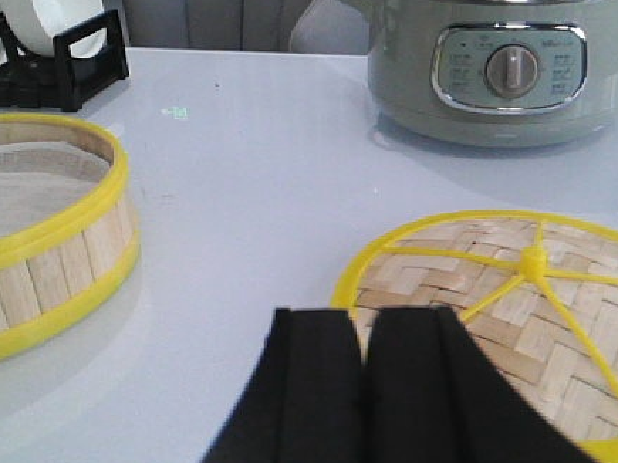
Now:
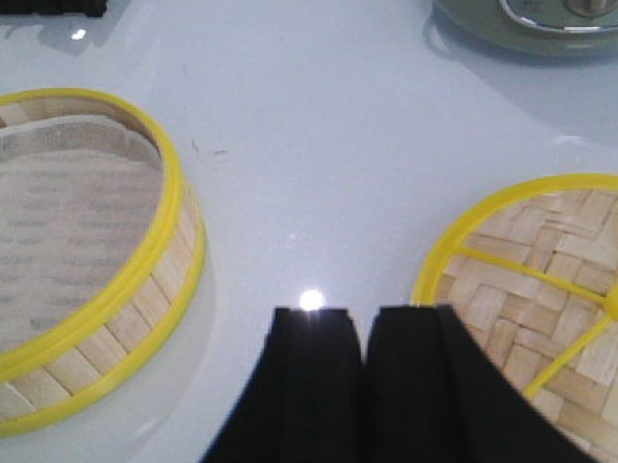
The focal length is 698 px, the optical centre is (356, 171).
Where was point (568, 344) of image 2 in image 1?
[483, 296]
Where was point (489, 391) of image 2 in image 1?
on the gripper
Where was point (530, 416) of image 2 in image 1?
on the gripper
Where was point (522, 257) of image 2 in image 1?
[444, 247]
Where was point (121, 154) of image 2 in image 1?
[73, 175]
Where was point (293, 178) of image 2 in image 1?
[234, 215]
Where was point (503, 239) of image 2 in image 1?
[428, 240]
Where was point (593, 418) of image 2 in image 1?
[506, 351]
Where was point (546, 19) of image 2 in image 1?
[472, 99]
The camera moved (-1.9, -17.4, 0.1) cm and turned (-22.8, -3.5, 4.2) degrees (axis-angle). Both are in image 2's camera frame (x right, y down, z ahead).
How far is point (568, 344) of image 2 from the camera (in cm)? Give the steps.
In image 1: (483, 296)
Lens distortion: small
Without the rotation = (483, 296) rotated by (22.8, 3.5, -4.2) degrees = (528, 3)
Shift in y = 3 − 344 = -341 px
Pixels from centre = 3 − 171 = -168 px
Depth = (focal length × move down − pixels from centre × move ahead) / shift = (698 × (-17.4) − (-168) × 0.1) / (-341) = (-12145.2 − (-16.8)) / (-341) = -12128.4 / (-341) = 35.6 cm
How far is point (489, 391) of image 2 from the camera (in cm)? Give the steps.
In image 1: it moves with the camera, so can't triangulate
Depth ≈ 9.1 cm
